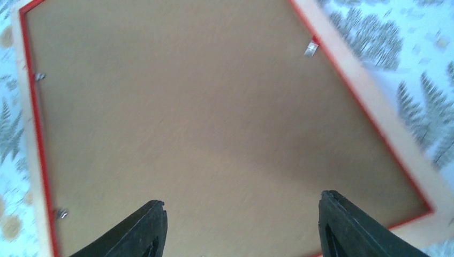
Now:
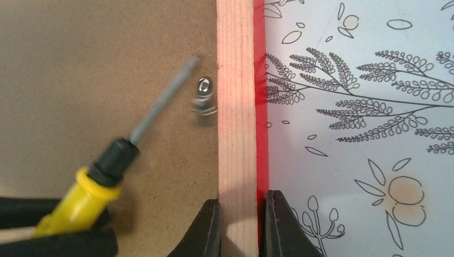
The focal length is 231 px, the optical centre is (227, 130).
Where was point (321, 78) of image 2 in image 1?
out of view
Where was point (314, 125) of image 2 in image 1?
out of view
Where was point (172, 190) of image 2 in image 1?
out of view
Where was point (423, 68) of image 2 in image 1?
out of view
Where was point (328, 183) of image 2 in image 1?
out of view
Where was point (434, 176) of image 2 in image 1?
out of view
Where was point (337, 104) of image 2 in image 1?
out of view
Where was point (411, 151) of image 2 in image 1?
out of view
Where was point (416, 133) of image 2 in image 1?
out of view
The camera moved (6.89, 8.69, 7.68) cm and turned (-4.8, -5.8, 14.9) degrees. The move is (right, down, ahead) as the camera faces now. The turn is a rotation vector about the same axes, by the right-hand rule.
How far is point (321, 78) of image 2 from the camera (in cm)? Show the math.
Match in image 1: out of view, so can't triangulate
Estimated depth ≈ 9.5 cm
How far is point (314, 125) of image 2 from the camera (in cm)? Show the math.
Match in image 1: out of view, so can't triangulate
Estimated depth ≈ 9.6 cm
